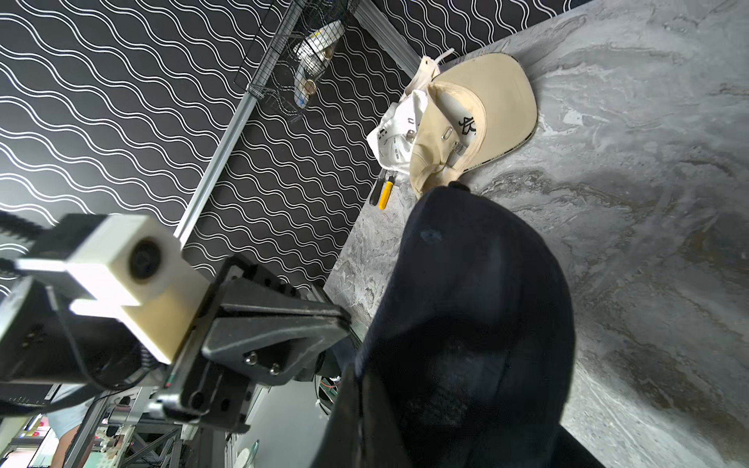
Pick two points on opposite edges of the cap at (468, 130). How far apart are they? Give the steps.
Physical size ≈ 17.3 cm
Edge pixels: (439, 75), (485, 162)
Size in the image = √((485 − 439)² + (162 − 75)²) = 98 px
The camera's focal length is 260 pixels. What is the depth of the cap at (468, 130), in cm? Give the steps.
Distance = focal length × physical size / size in the image = 260 × 17.3 / 98 = 45.9 cm
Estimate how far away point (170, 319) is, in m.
0.151
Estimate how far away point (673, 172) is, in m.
0.283
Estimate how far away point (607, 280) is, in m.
0.290
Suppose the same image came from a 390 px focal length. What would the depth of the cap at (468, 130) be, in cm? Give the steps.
Distance = focal length × physical size / size in the image = 390 × 17.3 / 98 = 68.8 cm
